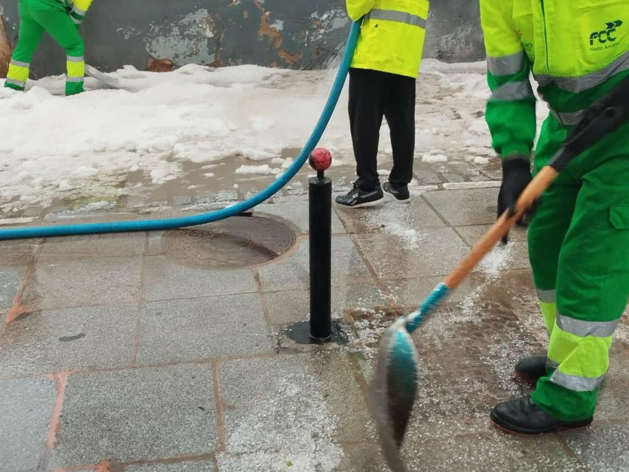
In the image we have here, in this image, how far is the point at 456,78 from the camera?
9.00m

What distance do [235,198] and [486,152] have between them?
2.43 m

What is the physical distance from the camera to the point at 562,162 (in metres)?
2.15

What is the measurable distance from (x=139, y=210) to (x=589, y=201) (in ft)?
10.9

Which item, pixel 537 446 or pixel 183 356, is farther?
pixel 183 356

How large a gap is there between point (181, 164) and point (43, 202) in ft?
4.23

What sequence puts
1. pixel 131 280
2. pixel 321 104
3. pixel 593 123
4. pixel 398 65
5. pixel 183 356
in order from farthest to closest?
pixel 321 104, pixel 398 65, pixel 131 280, pixel 183 356, pixel 593 123

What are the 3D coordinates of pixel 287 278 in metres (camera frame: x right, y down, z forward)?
(-0.15, 0.24, 3.77)

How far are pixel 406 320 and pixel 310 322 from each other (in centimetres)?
92

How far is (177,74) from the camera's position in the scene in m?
8.75

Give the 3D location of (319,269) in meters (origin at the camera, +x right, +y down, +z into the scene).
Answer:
(0.02, 0.15, 3.02)

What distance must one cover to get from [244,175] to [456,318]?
2651mm

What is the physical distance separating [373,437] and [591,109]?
1.35 metres

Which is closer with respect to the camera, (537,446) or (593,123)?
(593,123)

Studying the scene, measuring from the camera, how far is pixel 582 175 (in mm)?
2326

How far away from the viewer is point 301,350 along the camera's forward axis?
3061 mm

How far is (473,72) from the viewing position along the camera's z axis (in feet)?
30.8

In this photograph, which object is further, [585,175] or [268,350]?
[268,350]

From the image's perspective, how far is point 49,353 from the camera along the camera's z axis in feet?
10.0

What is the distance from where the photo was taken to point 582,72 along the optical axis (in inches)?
86.3

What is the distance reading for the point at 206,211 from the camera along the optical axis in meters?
4.76

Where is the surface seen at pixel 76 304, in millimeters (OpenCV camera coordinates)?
(-1261, 364, 3515)

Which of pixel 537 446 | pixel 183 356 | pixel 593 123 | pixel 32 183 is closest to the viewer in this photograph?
pixel 593 123
